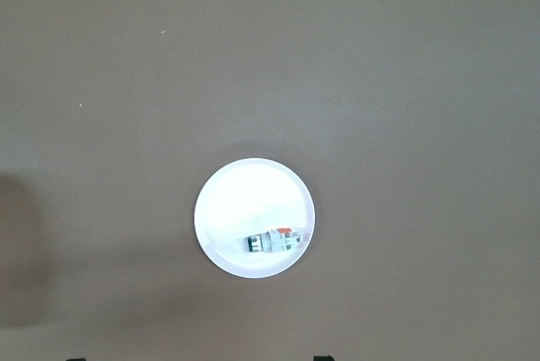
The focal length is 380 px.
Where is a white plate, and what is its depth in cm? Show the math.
Pixel: (254, 196)
Edges: (194, 218), (314, 218)
Apparent size = 314 - 194 = 120 px
True size ≈ 18.4 cm
Distance = focal length × true size / apparent size = 380 × 18.4 / 120 = 58.3 cm
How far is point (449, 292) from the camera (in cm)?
61.2
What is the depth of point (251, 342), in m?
0.630
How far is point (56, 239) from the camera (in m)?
0.614
